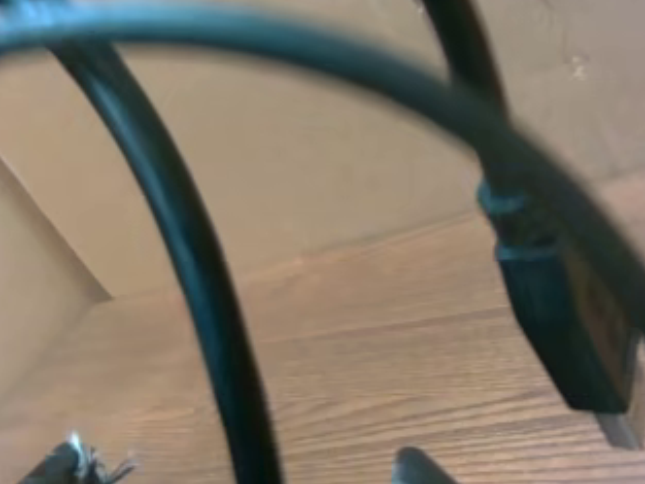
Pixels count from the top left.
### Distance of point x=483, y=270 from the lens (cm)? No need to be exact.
63

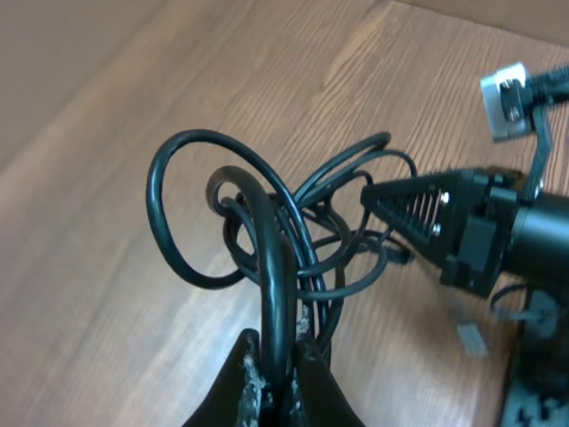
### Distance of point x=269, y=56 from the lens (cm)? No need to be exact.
67

